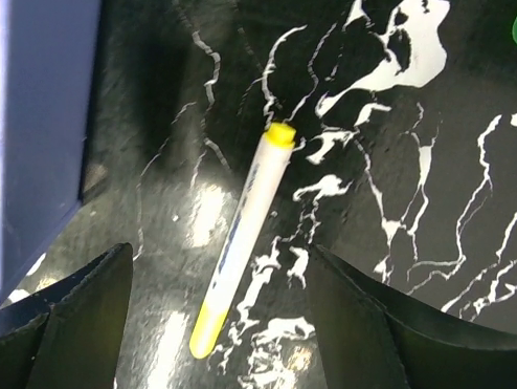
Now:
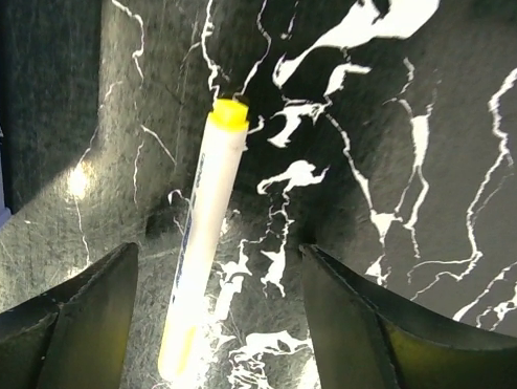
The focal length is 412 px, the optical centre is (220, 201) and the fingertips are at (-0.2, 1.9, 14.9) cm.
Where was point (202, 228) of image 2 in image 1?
[247, 225]
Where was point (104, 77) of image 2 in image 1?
[180, 98]
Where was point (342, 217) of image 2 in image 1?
[359, 223]
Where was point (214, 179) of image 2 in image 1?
[263, 186]
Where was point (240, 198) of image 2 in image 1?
[279, 203]
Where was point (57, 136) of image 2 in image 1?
[132, 142]
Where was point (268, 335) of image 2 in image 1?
[287, 320]
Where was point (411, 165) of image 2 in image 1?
[416, 183]
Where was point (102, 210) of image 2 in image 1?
[161, 205]
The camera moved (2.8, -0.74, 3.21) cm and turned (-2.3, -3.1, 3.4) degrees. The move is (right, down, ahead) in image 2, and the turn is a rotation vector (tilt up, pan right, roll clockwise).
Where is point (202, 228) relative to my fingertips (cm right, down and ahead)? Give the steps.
Same point in image 1: (247, 225)
Lens distortion: small
With the camera's turn undone = (247, 225) rotated by (2.3, 3.1, -3.4) degrees = (270, 206)
Parallax in x = 270 − 202 = 68 px
Pixels from centre = 270 − 220 = 50 px
Depth = (focal length × move right − pixels from centre × move ahead) ÷ parallax = (412 × 2.8 − 50 × 3.21) ÷ 68 = (1153.6 − 160.5) ÷ 68 = 993.1 ÷ 68 = 14.6 cm
Right of the camera = (x − centre x) × depth ÷ focal length = (202 − 220) × 14.6 ÷ 412 = -0.6 cm
Down from the camera = (y − centre y) × depth ÷ focal length = (228 − 201) × 14.6 ÷ 412 = 1.0 cm
From the fingertips = (right, down, depth) − fingertips = (-0.6, 1.0, 14.6) − (-0.2, 1.9, 14.9) = (-0.4, -0.9, -0.3) cm
Is that point where the fingertips would close? maybe
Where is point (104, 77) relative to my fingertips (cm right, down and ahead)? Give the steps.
Same point in image 1: (180, 98)
Lens distortion: small
With the camera's turn undone = (180, 98) rotated by (2.3, 3.1, -3.4) degrees = (196, 83)
Parallax in x = 196 − 104 = 92 px
Pixels from centre = 196 − 220 = -24 px
Depth = (focal length × move right − pixels from centre × move ahead) ÷ parallax = (412 × 2.8 − (-24) × 3.21) ÷ 92 = (1153.6 − (-77.04)) ÷ 92 = 1230.64 ÷ 92 = 13.4 cm
Right of the camera = (x − centre x) × depth ÷ focal length = (104 − 220) × 13.4 ÷ 412 = -3.8 cm
Down from the camera = (y − centre y) × depth ÷ focal length = (77 − 201) × 13.4 ÷ 412 = -4.0 cm
From the fingertips = (right, down, depth) − fingertips = (-3.8, -4.0, 13.4) − (-0.2, 1.9, 14.9) = (-3.6, -5.9, -1.5) cm
Is that point where the fingertips would close? no
